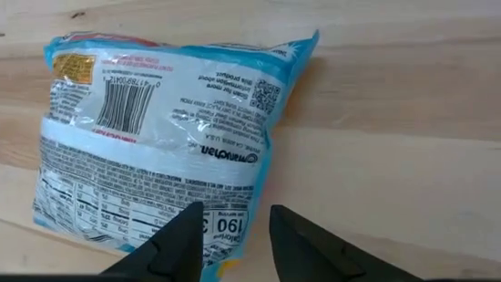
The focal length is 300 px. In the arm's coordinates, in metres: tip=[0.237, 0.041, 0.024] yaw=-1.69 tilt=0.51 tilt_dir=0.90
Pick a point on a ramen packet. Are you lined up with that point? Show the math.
Ramen packet: at (165, 137)
Going straight down, the gripper lands at: (248, 210)
Error right in the image ≈ -0.031 m
Error up in the image ≈ 0.029 m
Image right, in the arm's axes = (cos(yaw), sin(yaw)) = (cos(-1.69), sin(-1.69)) = (-0.119, -0.993)
Image up, in the arm's axes = (-sin(yaw), cos(yaw)) = (0.993, -0.119)
Move = error right × image right + error up × image up = -0.031 × (-0.119, -0.993) + 0.029 × (0.993, -0.119) = (0.032, 0.027) m
Target = tip + move = (0.237, 0.041) + (0.032, 0.027) = (0.269, 0.068) m
Length of the move = √(0.032² + 0.027²) = 0.042 m
Lined up (within 0.02 m)? 0.042 ≥ 0.02, so no
